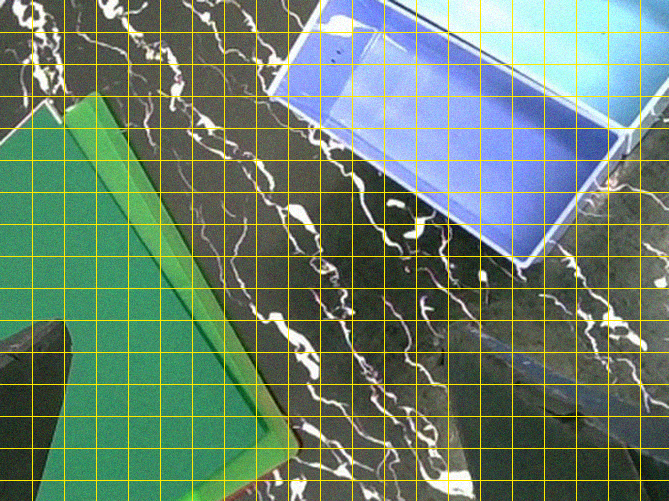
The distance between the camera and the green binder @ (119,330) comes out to 46.2 cm.
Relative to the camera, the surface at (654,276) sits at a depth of 36.4 cm.
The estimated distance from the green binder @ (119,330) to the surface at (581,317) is 30.2 cm.
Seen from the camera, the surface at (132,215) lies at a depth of 48.0 cm.
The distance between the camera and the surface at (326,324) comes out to 42.9 cm.
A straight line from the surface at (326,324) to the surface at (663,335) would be 18.9 cm long.
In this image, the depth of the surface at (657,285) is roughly 36.4 cm.
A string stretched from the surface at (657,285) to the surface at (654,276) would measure 0.5 cm.
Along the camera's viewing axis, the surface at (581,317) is 37.6 cm out.
